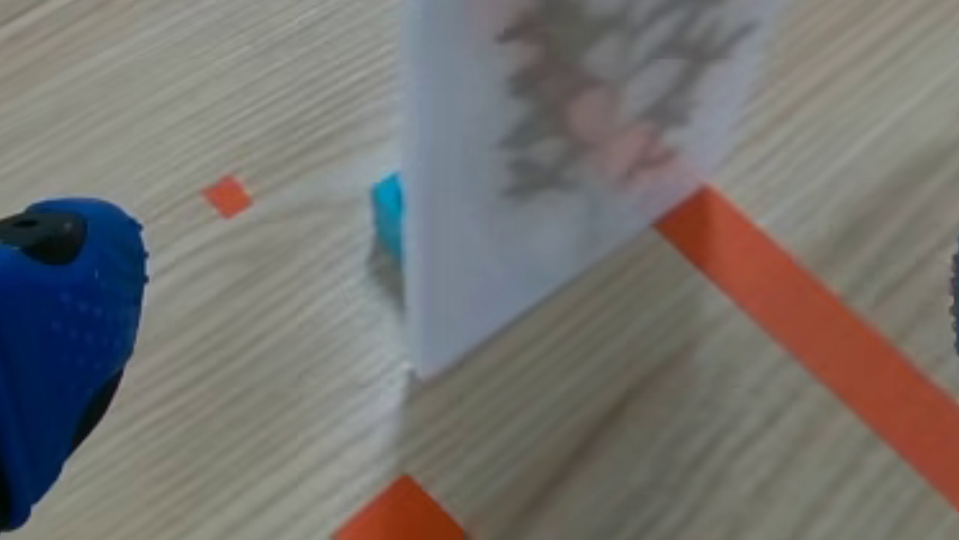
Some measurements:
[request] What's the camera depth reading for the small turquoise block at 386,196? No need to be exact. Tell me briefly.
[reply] Depth: 24cm.
